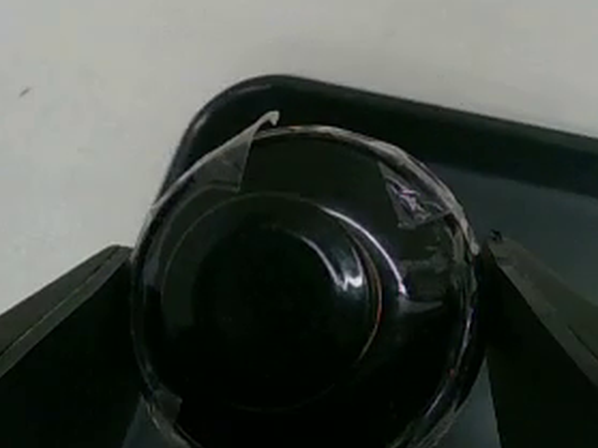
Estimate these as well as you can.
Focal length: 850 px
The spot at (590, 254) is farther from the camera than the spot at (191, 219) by 0.180 meters.
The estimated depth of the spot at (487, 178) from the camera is 0.327 meters.
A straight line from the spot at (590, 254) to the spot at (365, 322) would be 0.211 meters long.
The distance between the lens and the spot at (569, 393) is 0.093 meters.
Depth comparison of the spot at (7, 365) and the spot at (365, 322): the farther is the spot at (365, 322).
